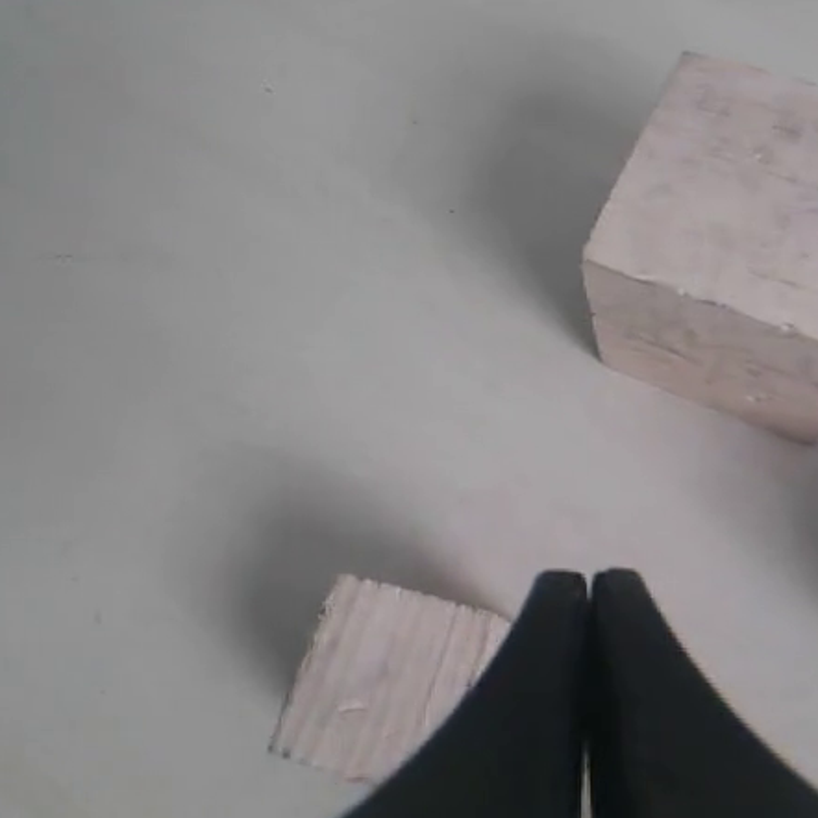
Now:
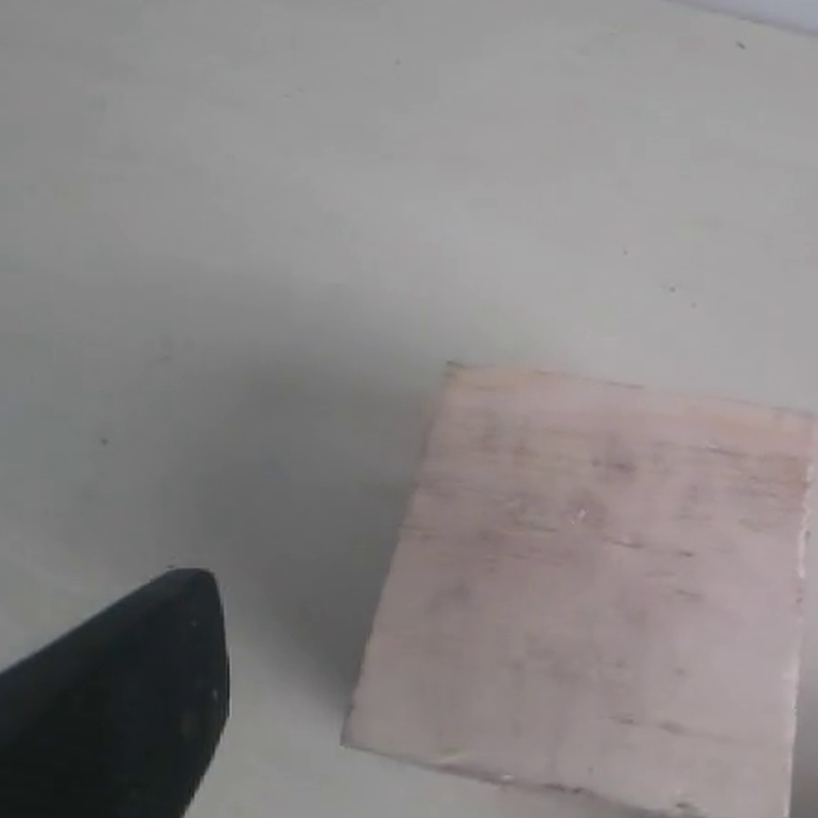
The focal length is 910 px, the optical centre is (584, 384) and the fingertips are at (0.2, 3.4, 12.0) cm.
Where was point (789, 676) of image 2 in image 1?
out of view
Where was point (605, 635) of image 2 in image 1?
[758, 226]
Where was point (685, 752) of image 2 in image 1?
[797, 298]
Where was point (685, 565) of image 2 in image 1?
out of view
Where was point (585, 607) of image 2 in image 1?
[748, 209]
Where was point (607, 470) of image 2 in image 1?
[782, 132]
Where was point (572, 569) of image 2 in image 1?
[744, 186]
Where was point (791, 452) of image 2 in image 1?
out of view
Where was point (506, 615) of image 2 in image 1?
[694, 205]
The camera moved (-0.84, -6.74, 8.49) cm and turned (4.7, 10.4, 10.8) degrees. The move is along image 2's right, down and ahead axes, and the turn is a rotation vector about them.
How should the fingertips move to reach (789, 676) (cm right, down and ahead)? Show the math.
Same point in image 1: out of view, so can't triangulate
Depth by eye ≈ 15.2 cm
Right of the camera = (x − centre x) × depth / focal length = (789 − 584) × 15.2 / 910 = 3.4 cm
Down from the camera = (y − centre y) × depth / focal length = (676 − 384) × 15.2 / 910 = 4.9 cm
Offset = (right, down, depth) − fingertips = (3.4, 4.9, 15.2) − (0.2, 3.4, 12.0) = (3.2, 1.5, 3.2) cm
Between the fingers? no
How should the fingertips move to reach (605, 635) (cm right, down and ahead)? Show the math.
Same point in image 1: (758, 226)
Lens distortion: small
Corrected for the turn = (758, 226) rotated by (-4.7, -10.4, -10.8) degrees = (566, 290)
Parallax in y = 290 − 635 = -345 px
Pixels from centre = 290 − 384 = -94 px
Depth = (focal length × move down − pixels from centre × move ahead) / parallax = (910 × (-6.74) − (-94) × 8.49) / (-345) = (-6133.4 − (-798.06)) / (-345) = -5335.34 / (-345) = 15.5 cm
Right of the camera = (x − centre x) × depth / focal length = (605 − 584) × 15.5 / 910 = 0.4 cm
Down from the camera = (y − centre y) × depth / focal length = (635 − 384) × 15.5 / 910 = 4.3 cm
Offset = (right, down, depth) − fingertips = (0.4, 4.3, 15.5) − (0.2, 3.4, 12.0) = (0.2, 0.9, 3.5) cm
Between the fingers? no
